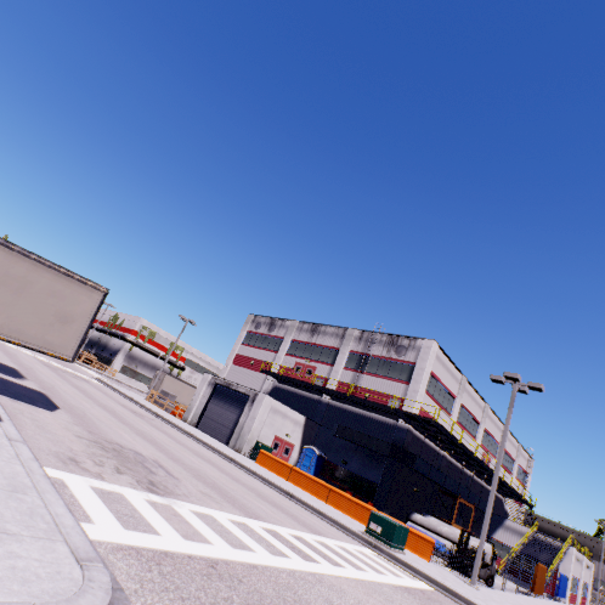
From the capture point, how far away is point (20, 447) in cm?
706

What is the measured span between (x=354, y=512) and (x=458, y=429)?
833 inches

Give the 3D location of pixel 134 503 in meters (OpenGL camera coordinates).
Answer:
(-3.63, -4.31, -8.17)

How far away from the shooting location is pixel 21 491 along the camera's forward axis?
17.7ft

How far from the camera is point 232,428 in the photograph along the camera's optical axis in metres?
32.4

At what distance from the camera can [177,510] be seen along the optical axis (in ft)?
30.2

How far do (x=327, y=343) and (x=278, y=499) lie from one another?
77.9 ft

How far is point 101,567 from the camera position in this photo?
4.47m

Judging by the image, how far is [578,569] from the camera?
152 ft

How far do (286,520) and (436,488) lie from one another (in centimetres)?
2711

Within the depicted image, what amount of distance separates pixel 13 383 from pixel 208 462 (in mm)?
9645

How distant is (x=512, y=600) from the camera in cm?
2088

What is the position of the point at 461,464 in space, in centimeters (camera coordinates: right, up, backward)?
(1560, -1622, -4108)

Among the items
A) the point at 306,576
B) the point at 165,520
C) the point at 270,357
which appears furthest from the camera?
the point at 270,357

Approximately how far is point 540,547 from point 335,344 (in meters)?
29.9

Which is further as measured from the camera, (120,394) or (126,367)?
(126,367)

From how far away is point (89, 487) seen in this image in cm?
775

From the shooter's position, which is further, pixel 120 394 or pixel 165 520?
pixel 120 394

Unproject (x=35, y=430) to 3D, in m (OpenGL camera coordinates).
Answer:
(-7.15, -3.44, -9.90)

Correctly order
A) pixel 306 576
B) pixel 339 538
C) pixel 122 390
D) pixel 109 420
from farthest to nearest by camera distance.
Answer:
pixel 122 390 > pixel 109 420 > pixel 339 538 > pixel 306 576

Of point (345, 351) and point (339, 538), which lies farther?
point (345, 351)

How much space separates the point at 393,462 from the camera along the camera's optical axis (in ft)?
103

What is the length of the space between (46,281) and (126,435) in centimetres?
739
